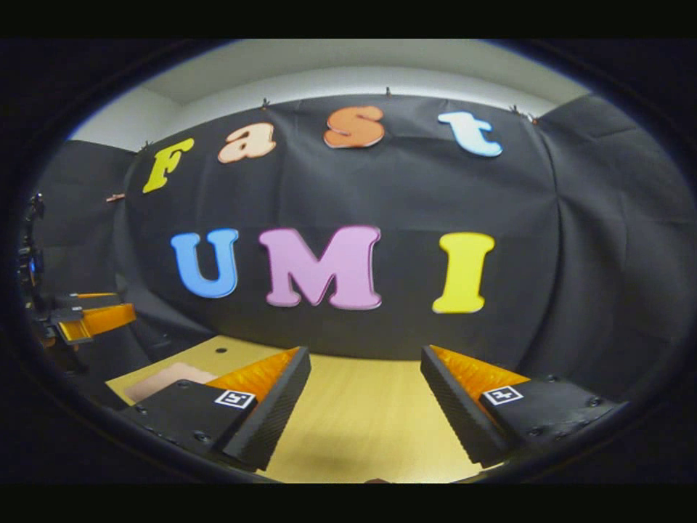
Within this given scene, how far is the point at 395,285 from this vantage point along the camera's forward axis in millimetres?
617

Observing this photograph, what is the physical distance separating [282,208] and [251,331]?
1.773 ft

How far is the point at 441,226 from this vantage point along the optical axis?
55.4 centimetres

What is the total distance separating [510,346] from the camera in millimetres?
597

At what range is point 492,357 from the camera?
24.38 inches

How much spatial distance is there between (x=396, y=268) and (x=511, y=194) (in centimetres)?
45.6

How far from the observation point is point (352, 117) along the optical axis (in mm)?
525

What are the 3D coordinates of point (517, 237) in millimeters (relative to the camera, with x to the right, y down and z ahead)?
(507, -99, 508)

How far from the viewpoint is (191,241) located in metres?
0.683

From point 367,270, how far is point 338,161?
1.204 feet

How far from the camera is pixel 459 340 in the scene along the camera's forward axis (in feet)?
2.053

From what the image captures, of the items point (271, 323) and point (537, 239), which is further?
point (271, 323)

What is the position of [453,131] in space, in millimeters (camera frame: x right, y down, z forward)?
(303, -456, 473)

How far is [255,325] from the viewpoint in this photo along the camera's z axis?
74.6 centimetres

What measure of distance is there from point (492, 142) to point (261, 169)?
2.415 ft

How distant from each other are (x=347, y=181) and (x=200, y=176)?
0.580 meters

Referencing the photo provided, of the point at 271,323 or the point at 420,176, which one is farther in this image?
the point at 271,323

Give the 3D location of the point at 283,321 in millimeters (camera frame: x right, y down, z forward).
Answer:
(-229, 232, 717)

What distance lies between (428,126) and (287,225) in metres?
0.550

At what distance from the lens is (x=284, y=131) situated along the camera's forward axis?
564mm
